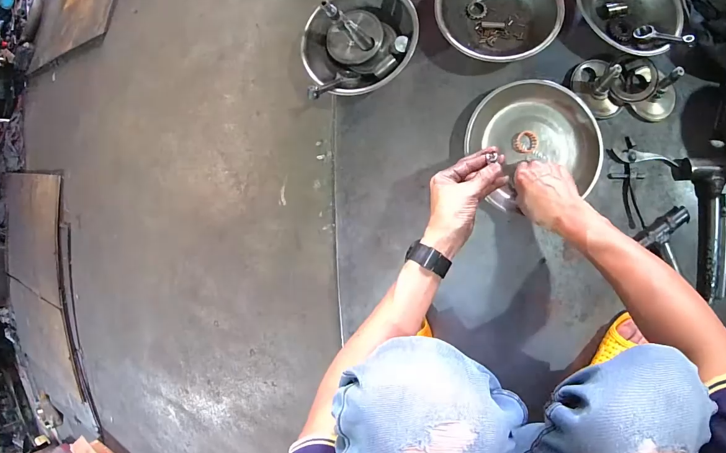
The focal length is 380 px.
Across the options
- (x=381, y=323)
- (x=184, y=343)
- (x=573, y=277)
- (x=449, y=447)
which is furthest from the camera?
(x=184, y=343)

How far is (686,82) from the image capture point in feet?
1.443

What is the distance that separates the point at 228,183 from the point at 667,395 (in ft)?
2.369

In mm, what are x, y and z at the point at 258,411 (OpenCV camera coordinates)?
(-233, 397, 727)

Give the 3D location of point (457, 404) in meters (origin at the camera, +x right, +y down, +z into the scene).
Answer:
(0.050, 0.105, 0.199)

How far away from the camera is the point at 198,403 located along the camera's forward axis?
2.536 ft

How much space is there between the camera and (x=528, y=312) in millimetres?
551

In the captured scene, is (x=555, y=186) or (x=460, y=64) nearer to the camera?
(x=555, y=186)

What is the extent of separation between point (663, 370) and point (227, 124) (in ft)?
2.450

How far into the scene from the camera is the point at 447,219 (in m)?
0.425

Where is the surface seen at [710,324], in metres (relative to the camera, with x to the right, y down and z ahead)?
(0.302, 0.102, 0.227)

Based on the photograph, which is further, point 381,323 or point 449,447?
point 381,323

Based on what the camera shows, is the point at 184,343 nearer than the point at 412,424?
No

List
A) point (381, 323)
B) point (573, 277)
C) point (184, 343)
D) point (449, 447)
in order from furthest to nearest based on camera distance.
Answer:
point (184, 343) → point (573, 277) → point (381, 323) → point (449, 447)

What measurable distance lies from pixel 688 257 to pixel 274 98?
777 mm

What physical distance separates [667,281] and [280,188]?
1.955 feet

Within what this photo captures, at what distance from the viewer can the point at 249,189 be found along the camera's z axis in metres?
0.684

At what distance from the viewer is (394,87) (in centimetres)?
58.5

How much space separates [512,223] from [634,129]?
25.5cm

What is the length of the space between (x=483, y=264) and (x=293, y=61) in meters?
0.484

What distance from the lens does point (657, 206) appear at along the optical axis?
469 millimetres

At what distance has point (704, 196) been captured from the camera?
42.4 centimetres

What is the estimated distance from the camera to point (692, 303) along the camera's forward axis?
249 mm
